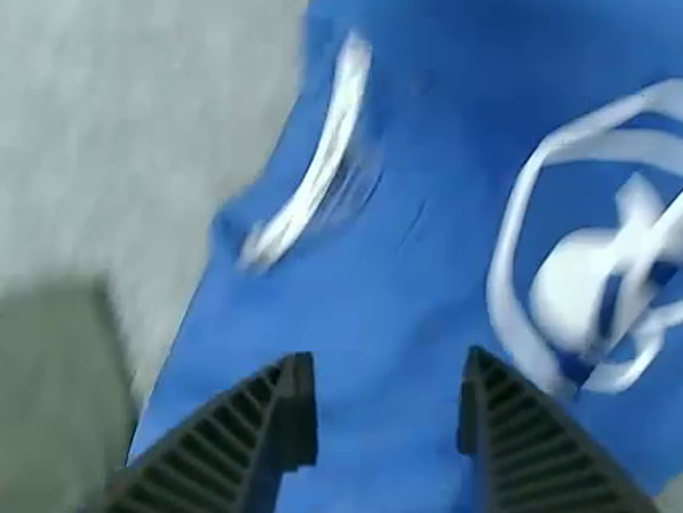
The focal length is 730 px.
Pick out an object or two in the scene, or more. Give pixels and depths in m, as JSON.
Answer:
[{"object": "collar", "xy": [319, 162], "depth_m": 0.223}, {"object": "logo", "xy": [632, 249], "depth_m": 0.213}, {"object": "blue shirt", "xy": [392, 249], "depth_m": 0.225}]

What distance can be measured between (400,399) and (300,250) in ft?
0.18

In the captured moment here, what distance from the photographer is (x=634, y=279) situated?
0.21 meters

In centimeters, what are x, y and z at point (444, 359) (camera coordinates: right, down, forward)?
(3.2, 3.2, 22.5)

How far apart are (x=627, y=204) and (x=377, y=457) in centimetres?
10.9

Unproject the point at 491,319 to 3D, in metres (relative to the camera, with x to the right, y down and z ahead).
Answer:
(0.046, 0.019, 0.222)

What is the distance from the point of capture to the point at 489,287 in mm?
223

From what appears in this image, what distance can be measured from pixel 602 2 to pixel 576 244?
2.76 inches

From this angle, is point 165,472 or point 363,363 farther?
point 363,363

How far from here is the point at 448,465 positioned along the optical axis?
22.6 cm

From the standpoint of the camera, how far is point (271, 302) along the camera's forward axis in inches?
9.08

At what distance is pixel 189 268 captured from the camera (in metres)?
0.24

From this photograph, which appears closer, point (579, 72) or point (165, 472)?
point (165, 472)

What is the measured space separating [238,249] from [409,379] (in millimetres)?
68

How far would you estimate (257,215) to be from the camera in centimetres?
22.9

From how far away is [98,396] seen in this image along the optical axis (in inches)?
9.92

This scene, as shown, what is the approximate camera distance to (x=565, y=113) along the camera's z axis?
0.706 feet
